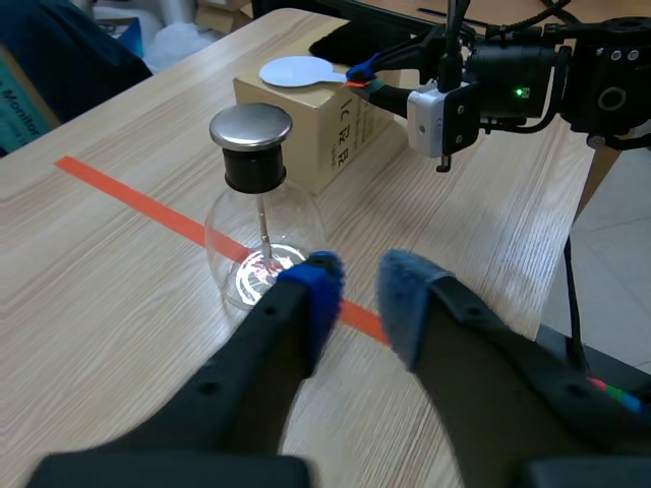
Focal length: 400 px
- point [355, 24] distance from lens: 17.2 inches.
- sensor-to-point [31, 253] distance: 14.7 inches.
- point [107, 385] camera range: 11.5 inches.
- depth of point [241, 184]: 10.1 inches.
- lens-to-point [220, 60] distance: 24.0 inches.
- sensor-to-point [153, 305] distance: 13.2 inches.
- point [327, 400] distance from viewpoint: 11.3 inches.
